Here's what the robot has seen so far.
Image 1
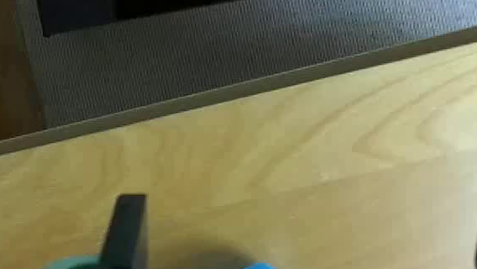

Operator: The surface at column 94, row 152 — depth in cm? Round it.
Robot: 40 cm.
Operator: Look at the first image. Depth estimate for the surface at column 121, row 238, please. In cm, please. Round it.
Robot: 13 cm.
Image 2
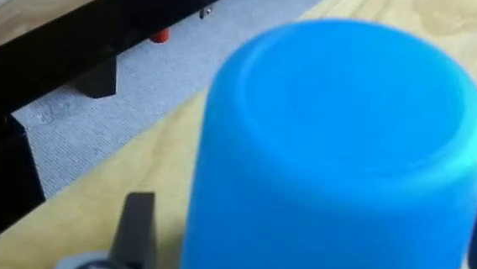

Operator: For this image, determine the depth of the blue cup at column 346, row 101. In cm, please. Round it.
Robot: 12 cm.
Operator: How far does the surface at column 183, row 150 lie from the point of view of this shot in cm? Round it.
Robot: 23 cm.
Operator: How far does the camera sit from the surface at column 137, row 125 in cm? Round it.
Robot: 134 cm.
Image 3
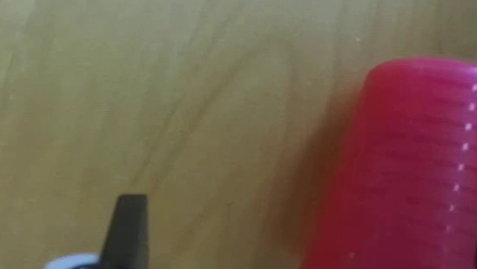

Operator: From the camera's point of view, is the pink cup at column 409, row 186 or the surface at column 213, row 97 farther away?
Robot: The surface at column 213, row 97.
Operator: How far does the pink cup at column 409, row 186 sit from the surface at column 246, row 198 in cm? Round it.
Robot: 8 cm.
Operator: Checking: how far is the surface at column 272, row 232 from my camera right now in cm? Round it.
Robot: 26 cm.
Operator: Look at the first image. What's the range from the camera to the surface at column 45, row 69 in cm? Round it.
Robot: 118 cm.
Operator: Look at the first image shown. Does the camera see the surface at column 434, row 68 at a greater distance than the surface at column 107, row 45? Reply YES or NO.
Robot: NO.
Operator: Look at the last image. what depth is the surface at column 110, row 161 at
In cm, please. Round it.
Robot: 25 cm.
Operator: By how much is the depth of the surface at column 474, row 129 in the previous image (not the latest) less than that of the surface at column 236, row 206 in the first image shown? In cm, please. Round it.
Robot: 29 cm.
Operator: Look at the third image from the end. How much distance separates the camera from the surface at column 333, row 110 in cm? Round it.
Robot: 40 cm.
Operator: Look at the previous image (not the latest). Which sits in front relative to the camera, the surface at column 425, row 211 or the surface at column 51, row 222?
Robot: The surface at column 425, row 211.
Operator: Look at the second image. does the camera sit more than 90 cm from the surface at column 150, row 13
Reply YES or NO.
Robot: NO.
